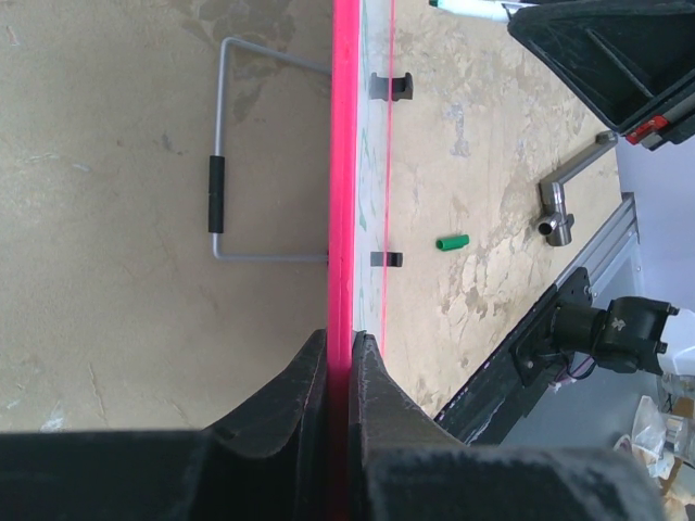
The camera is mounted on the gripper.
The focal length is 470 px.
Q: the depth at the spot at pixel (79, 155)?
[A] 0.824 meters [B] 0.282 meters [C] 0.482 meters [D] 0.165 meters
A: [B]
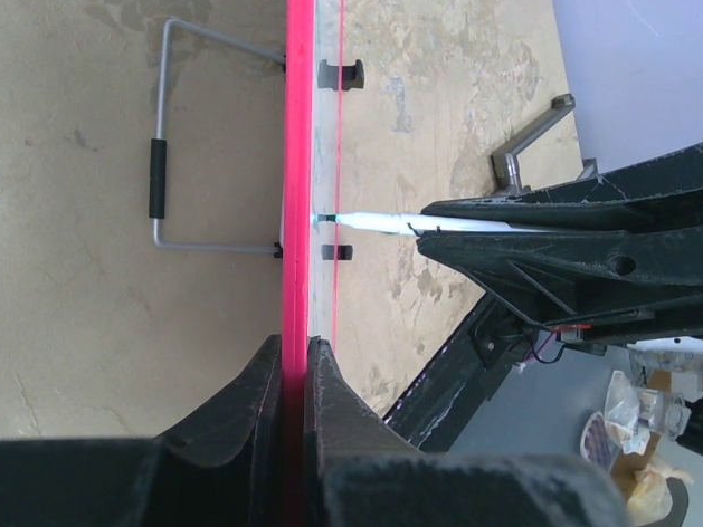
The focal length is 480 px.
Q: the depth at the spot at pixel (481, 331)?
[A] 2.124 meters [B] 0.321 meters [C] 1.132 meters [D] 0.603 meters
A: [D]
